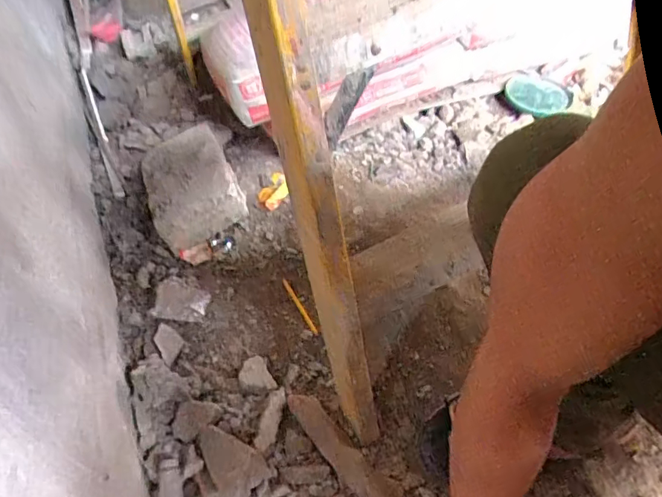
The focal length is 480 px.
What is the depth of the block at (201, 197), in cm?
113.0
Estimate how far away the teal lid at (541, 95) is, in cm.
124.7
